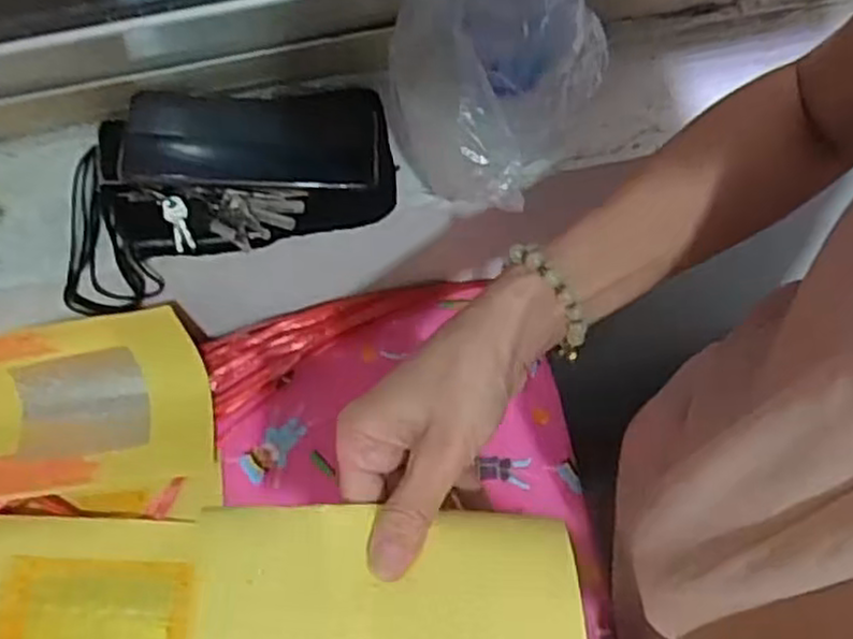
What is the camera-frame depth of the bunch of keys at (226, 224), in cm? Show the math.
Edges: (140, 200), (304, 192)
Physical size across the view ≈ 11.3 cm
Size in pixels = √((304 − 140)² + (200 − 192)²) = 164 px
Focal length ≈ 790 px
Distance from the camera = focal length × physical size / size in pixels = 790 × 11.3 / 164 = 54.4 cm
